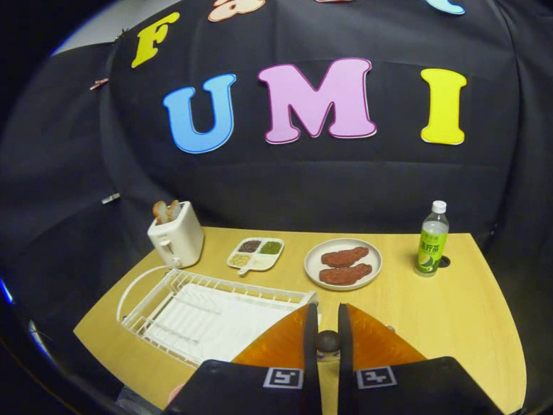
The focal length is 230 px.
Q: From this vantage point, how far off is the cream toaster located at x=176, y=238?
A: 2797 millimetres
B: 614 millimetres
C: 1311 millimetres
D: 5967 millimetres
A: B: 614 millimetres
Q: Could you work out the distance between the cream toaster located at x=176, y=238 and the round plate located at x=314, y=266?
A: 392 millimetres
B: 205 millimetres
A: A: 392 millimetres
Q: Distance to the round plate located at x=314, y=266 exceeds distance to the worktop located at x=438, y=312 by how much?
A: 120 millimetres
B: 232 millimetres
A: B: 232 millimetres
Q: Distance from the small bottle located at x=432, y=238 to the point at x=434, y=362?
A: 743 millimetres
B: 427 millimetres
A: B: 427 millimetres
Q: What's the distance to the small bottle located at x=432, y=238 from the camera position?
A: 207 millimetres
B: 391 millimetres
C: 738 millimetres
A: B: 391 millimetres
Q: Depth reading at the point at x=460, y=132?
A: 517 millimetres
B: 282 millimetres
C: 154 millimetres
A: A: 517 millimetres
Q: Please identify which of the point at x=162, y=94 and the point at x=455, y=334 is nearest the camera.
A: the point at x=162, y=94
B: the point at x=455, y=334
A: B: the point at x=455, y=334
